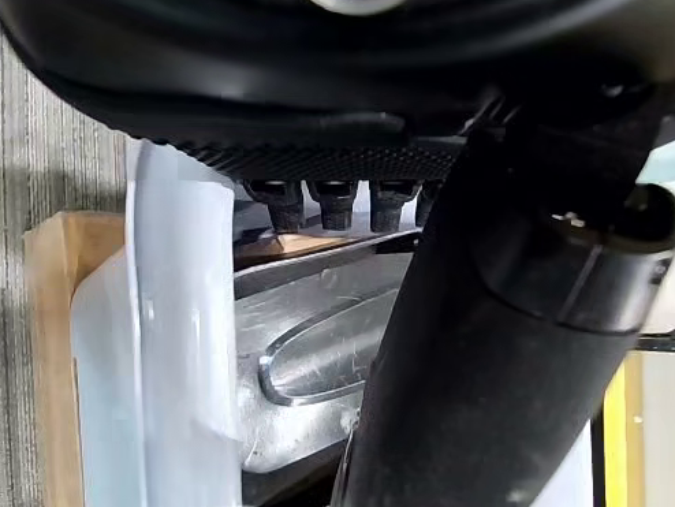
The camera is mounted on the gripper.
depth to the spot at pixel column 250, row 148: 0.08 m.
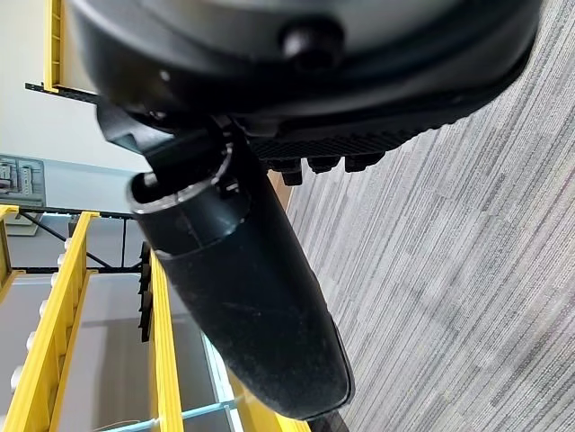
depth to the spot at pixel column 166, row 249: 0.07 m.
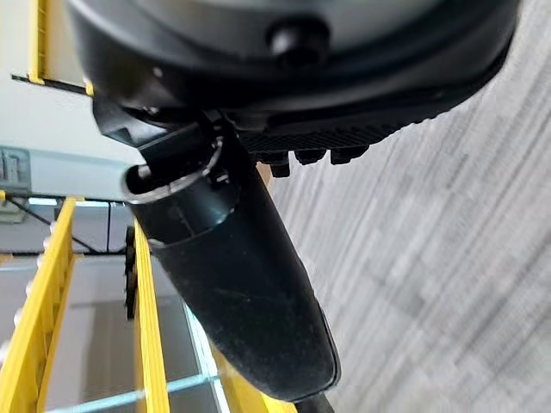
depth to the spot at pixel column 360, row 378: 0.85 m.
